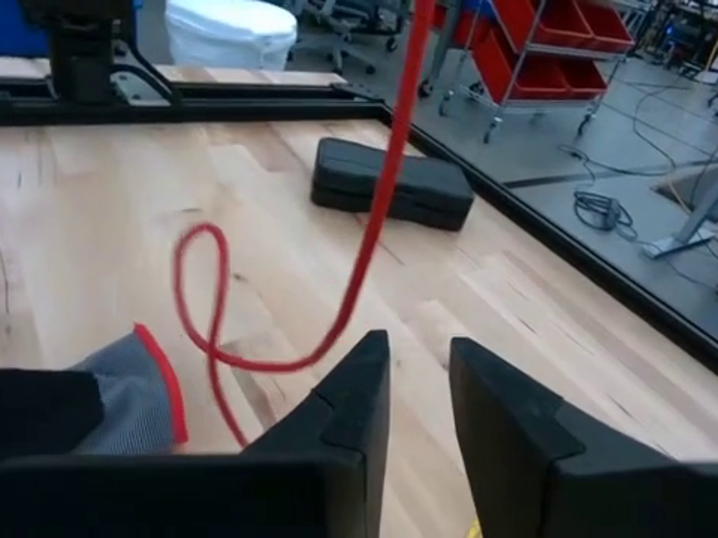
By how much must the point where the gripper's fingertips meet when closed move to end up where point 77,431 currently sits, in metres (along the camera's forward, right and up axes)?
(0.121, -0.147, -0.057)

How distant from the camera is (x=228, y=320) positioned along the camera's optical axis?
0.328 m

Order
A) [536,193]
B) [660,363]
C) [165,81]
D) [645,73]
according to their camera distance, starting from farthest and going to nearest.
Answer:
[645,73] → [536,193] → [165,81] → [660,363]

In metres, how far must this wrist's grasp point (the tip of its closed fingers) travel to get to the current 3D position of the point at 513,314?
0.316

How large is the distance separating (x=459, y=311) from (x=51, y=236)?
0.311 metres

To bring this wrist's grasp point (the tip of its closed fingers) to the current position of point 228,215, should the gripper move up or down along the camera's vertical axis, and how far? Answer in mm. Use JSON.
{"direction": "up", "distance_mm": 65}

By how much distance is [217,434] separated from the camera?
261 millimetres

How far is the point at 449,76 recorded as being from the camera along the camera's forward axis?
3476 millimetres

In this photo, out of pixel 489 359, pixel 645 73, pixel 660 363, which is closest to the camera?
pixel 489 359

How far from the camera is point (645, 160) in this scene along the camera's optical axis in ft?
11.559

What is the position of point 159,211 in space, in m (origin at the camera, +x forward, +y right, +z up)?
(0.408, -0.166, 0.048)

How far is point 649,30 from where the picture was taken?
4.853 meters

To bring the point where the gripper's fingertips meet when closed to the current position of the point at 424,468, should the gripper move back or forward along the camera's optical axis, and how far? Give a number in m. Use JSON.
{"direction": "forward", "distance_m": 0.161}

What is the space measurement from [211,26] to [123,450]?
5.077 ft

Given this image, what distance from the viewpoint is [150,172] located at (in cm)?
45.3

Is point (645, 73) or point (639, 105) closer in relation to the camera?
point (639, 105)

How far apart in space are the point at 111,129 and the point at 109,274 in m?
0.232

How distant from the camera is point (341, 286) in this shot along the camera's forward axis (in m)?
0.382

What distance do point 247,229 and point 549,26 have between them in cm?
312.7

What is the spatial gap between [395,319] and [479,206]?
0.239 meters

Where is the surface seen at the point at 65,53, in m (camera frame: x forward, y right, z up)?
(0.459, -0.275, 0.202)

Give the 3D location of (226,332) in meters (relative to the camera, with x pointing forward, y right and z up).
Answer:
(0.319, -0.086, -0.042)

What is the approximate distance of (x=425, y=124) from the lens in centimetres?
304.9

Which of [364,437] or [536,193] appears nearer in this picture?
[364,437]

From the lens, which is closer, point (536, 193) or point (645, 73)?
point (536, 193)

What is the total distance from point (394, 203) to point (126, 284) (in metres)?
0.247

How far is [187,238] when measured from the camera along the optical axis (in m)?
0.388
